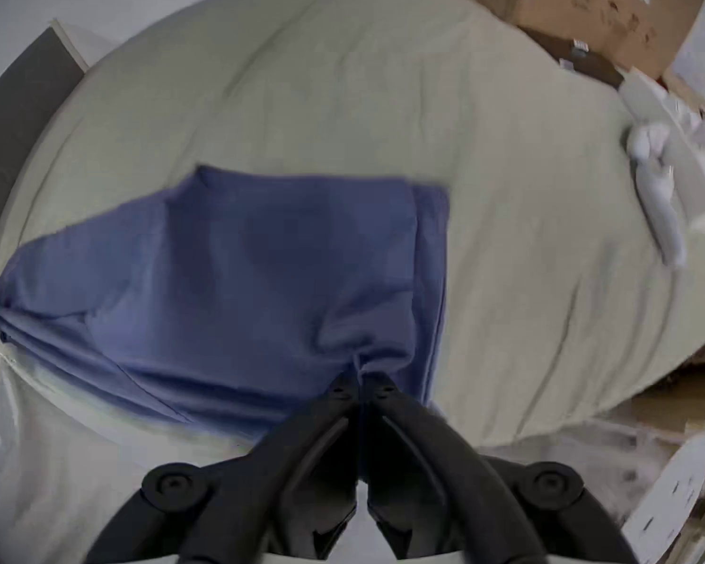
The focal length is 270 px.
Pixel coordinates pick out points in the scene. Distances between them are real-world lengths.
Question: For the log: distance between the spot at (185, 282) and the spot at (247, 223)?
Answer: 5.7 cm.

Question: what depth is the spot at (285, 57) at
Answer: 24.8 cm.

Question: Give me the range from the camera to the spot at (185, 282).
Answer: 15.4 cm.

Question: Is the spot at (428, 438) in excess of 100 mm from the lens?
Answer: No.

